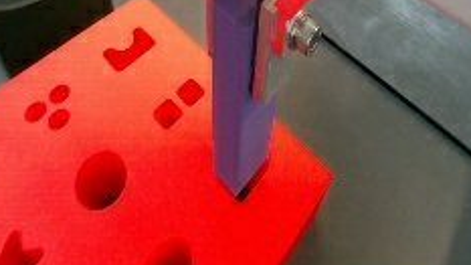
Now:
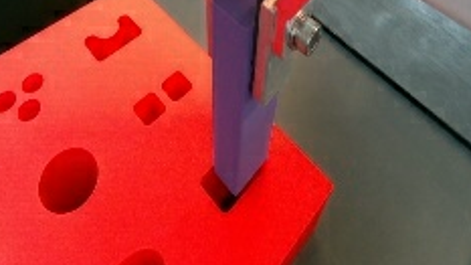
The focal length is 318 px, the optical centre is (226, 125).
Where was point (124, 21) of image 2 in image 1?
[138, 33]
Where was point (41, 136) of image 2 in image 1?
[72, 142]
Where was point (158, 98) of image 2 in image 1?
[175, 104]
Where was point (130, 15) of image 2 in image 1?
[143, 27]
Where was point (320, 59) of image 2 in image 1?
[315, 61]
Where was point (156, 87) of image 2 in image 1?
[172, 94]
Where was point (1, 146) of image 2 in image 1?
[37, 153]
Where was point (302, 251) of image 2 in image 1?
[305, 235]
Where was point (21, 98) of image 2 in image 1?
[50, 108]
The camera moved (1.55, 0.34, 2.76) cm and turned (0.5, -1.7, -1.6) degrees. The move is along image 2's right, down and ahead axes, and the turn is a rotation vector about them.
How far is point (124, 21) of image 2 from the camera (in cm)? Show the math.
Same point in image 1: (138, 33)
Lens distortion: small, but non-square pixels can throw off triangulation
Estimated depth: about 27.1 cm
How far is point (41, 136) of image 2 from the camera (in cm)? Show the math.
Same point in image 1: (72, 142)
Lens distortion: small
With the camera's turn undone = (72, 142) rotated by (-0.5, 1.7, 1.6) degrees = (83, 140)
Parallax in x = 83 - 41 = 42 px
Pixels from centre = 83 - 226 = -143 px
Depth = (focal length * move right - pixels from centre * move ahead) / parallax = (318 * 1.55 - (-143) * 2.76) / 42 = (492.9 - (-394.68)) / 42 = 887.58 / 42 = 21.1 cm
